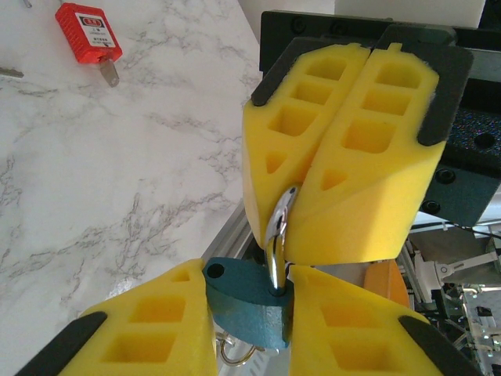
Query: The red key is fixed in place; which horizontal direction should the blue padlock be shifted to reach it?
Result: Left
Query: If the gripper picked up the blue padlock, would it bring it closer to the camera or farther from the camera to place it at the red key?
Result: Farther
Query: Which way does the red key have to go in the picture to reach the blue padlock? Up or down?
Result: Down
